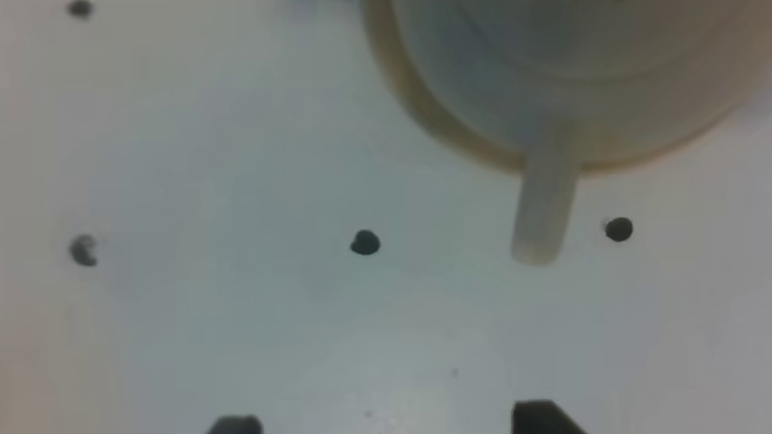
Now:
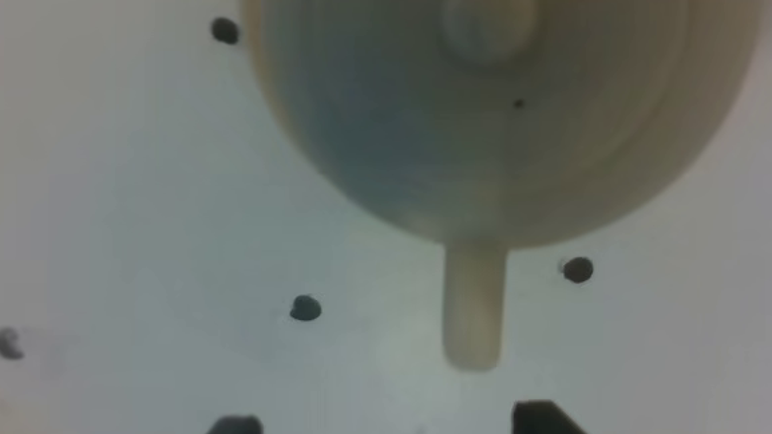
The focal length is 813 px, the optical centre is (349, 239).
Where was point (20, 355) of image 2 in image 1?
[93, 262]
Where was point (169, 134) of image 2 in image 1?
[269, 69]
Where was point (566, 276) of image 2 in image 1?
[607, 234]
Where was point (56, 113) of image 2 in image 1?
[173, 39]
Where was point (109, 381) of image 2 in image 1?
[171, 295]
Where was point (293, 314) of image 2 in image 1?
[353, 247]
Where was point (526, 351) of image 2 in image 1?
[562, 303]
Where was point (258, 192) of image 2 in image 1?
[340, 129]
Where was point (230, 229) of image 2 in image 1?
[309, 161]
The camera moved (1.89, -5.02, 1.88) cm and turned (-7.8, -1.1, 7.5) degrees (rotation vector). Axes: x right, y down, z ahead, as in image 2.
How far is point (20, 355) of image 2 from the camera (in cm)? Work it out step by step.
Match in image 1: (93, 262)
Lens distortion: small
Corrected for the turn = (93, 262) rotated by (7.8, 1.1, -7.5) degrees = (107, 184)
Shift in y = 184 - 355 = -171 px
Pixels from centre = 184 - 239 = -55 px
Depth = (focal length · move down - pixels from centre · move ahead) / shift = (813 · (-5.02) - (-55) · 1.88) / (-171) = (-4081.26 - (-103.4)) / (-171) = -3977.86 / (-171) = 23.3 cm
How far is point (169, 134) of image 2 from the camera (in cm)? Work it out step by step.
Match in image 1: (269, 69)
Lens distortion: small
Corrected for the turn = (269, 69) rotated by (7.8, 1.1, -7.5) degrees = (252, -38)
Shift in y = -38 - 134 = -172 px
Pixels from centre = -38 - 239 = -277 px
Depth = (focal length · move down - pixels from centre · move ahead) / shift = (813 · (-5.02) - (-277) · 1.88) / (-172) = (-4081.26 - (-520.76)) / (-172) = -3560.5 / (-172) = 20.7 cm
